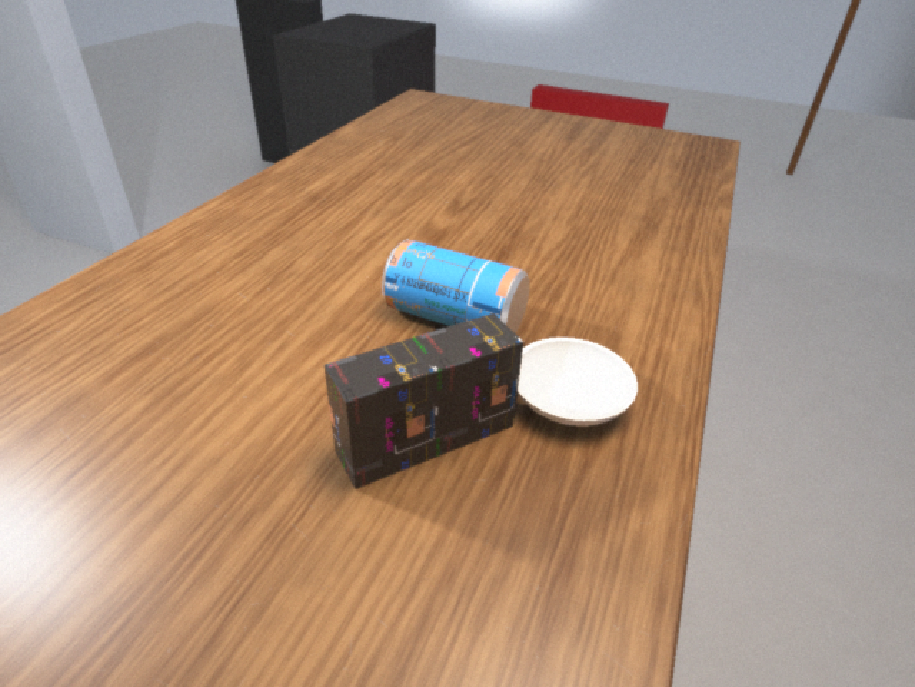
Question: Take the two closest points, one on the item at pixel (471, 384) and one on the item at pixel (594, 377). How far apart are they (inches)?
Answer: Around 0.3 inches.

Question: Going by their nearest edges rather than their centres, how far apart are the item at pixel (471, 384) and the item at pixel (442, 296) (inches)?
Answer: Around 2.1 inches.

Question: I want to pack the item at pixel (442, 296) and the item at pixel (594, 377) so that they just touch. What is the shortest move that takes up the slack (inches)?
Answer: Around 1.0 inches.

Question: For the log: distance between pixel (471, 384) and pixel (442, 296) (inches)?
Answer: Around 5.3 inches.

